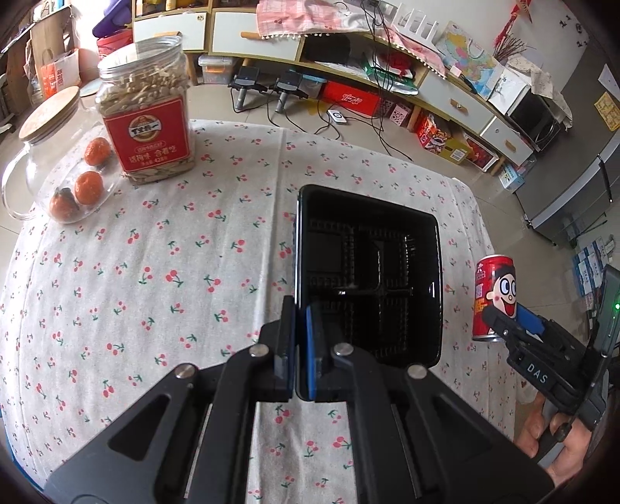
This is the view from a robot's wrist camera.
true distance the spot at pixel x=497, y=208 to the black plastic tray at pixel x=368, y=271:
137.4 cm.
camera range to the black plastic tray at pixel x=368, y=271:
14.8 cm.
the spot at pixel x=264, y=44 depth (from camera):
68.6 cm.
deeper of the spot at pixel x=497, y=208 and the spot at pixel x=242, y=135:
The spot at pixel x=497, y=208.
the spot at pixel x=314, y=73 compared to the spot at pixel x=461, y=390, nearer:
The spot at pixel x=461, y=390.
the spot at pixel x=363, y=266 distance from lens:
14.9 cm.
